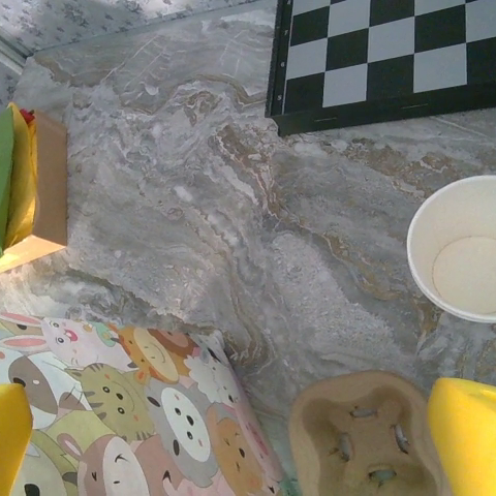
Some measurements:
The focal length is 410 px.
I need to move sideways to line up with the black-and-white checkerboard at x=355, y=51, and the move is 12.5 centimeters to the right.
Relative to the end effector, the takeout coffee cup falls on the right.
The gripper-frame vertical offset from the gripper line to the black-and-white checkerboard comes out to 7.9 centimeters up.
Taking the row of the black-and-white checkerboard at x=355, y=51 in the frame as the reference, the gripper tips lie below it.
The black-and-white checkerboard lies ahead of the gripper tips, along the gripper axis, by 35.7 centimeters.
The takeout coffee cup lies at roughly 30.6 centimeters from the camera.
